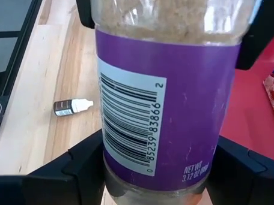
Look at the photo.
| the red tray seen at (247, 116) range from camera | 245 millimetres |
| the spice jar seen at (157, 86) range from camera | 49 millimetres |
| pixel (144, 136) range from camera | 57 millimetres |
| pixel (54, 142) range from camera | 244 millimetres |
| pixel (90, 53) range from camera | 307 millimetres |
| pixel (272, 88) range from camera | 243 millimetres |
